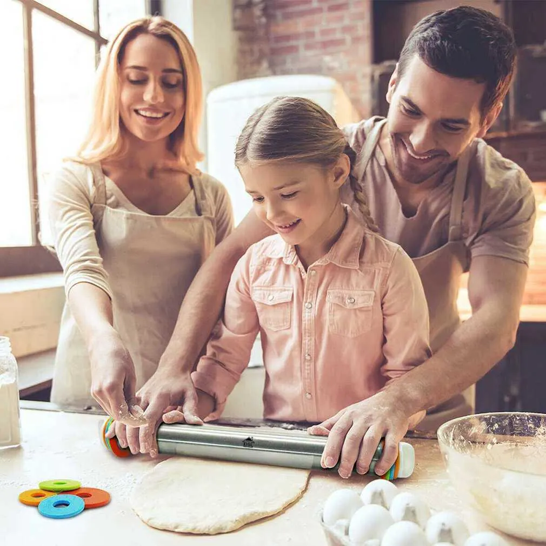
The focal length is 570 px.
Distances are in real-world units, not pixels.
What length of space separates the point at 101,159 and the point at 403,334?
0.65 meters

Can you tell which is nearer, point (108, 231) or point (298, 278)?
point (298, 278)

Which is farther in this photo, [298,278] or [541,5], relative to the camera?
[541,5]

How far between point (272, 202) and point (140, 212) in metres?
0.38

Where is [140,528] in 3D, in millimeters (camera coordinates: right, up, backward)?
(-142, -275, -614)

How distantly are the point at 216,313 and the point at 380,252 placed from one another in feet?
1.02

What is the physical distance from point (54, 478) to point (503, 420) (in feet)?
1.88

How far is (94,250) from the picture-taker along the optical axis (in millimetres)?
1015

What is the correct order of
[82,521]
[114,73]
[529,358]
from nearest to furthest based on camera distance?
[82,521] → [114,73] → [529,358]

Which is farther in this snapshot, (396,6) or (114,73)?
(396,6)

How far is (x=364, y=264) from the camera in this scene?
34.7 inches

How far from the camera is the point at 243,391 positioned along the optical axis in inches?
45.7

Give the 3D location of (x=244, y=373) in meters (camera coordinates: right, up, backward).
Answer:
(-0.06, -0.20, -1.12)

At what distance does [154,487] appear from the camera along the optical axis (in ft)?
2.29

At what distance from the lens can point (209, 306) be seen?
1002mm

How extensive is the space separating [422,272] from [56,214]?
67 centimetres

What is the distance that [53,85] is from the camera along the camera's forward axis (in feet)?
5.43

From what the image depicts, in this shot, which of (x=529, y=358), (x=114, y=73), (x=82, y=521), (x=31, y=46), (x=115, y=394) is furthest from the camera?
(x=529, y=358)

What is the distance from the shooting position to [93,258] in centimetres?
99

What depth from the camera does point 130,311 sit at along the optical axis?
43.3 inches

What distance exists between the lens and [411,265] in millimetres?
880

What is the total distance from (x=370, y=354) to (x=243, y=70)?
4.19 ft

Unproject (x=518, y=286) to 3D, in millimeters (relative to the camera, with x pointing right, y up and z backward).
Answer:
(417, -23, -973)
